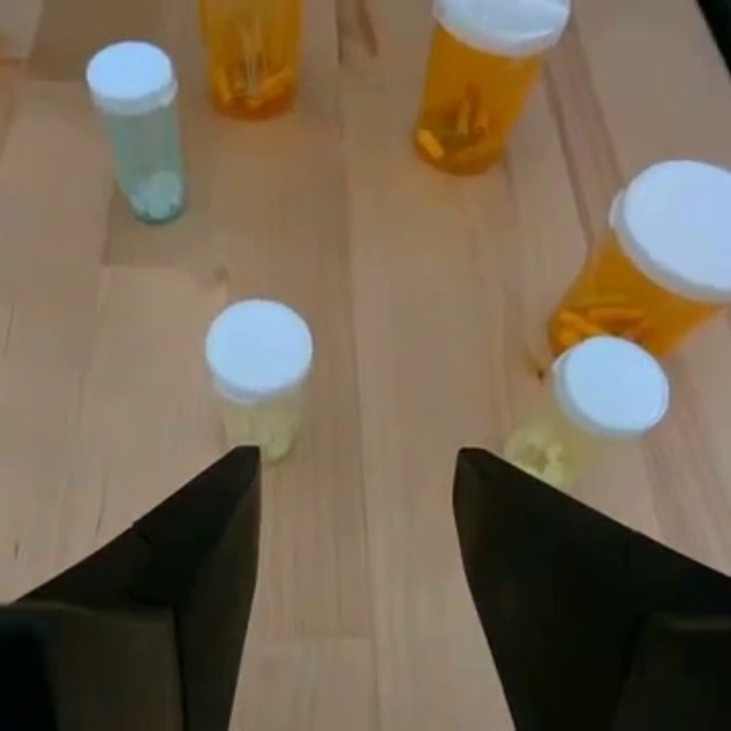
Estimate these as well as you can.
Scrolling through this picture from its upper end, which of the white cap at x=695, y=222 or the yellowish bottle at x=610, y=388 do you come across first?

The white cap

If the yellowish bottle at x=610, y=388 must leave the photo by the nearest side, which way does it travel, right or left?

Right

If a scanner read this picture from top to bottom, which of the yellowish bottle at x=610, y=388 or the white cap at x=695, y=222 would get scanned last?

The yellowish bottle

Should the gripper head left in the camera's view if it wants to get sideways closer to the white cap at x=695, y=222?

No

